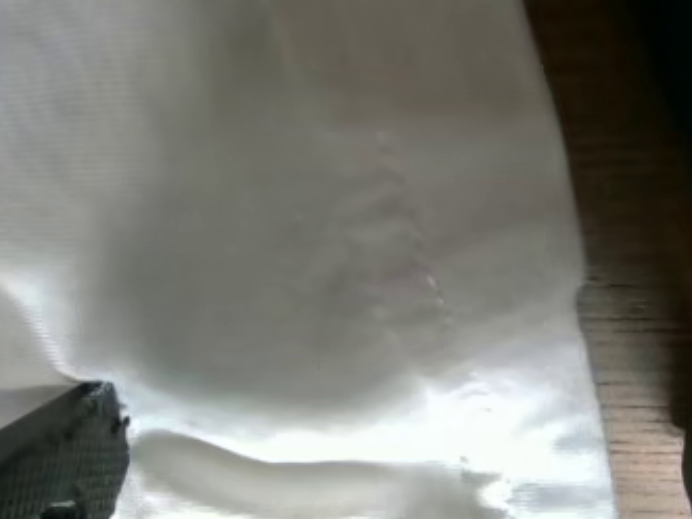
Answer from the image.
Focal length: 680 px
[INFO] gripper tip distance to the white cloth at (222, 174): 42 millimeters
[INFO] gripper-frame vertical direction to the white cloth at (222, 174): up
